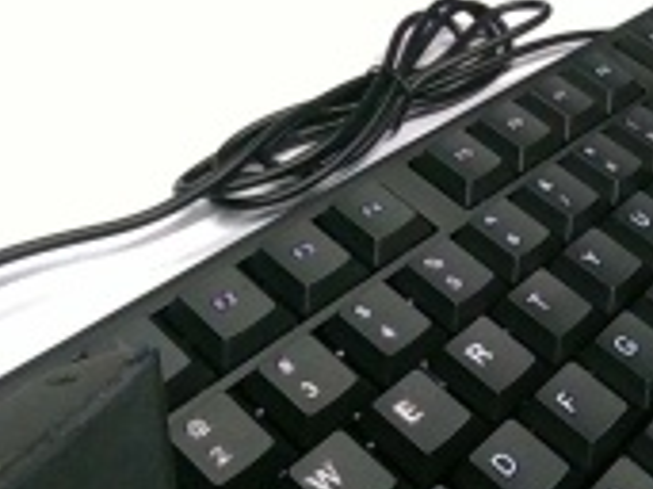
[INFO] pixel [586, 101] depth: 8.3 inches
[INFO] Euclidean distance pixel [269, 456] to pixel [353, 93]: 4.7 inches
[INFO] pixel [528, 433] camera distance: 5.6 inches
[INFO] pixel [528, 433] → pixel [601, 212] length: 2.6 inches
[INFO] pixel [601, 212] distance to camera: 7.4 inches
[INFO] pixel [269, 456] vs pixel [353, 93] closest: pixel [269, 456]
